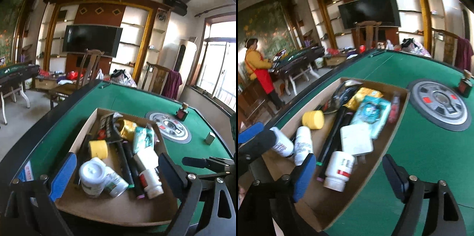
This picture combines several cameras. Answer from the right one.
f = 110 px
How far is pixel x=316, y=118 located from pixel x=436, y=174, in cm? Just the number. 24.7
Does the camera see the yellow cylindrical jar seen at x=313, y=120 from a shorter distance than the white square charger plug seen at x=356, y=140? No
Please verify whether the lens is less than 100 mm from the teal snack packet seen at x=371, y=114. No
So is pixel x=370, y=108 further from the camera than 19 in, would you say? No
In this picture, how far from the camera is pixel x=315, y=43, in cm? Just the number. 255.4
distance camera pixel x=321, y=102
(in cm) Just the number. 28.6
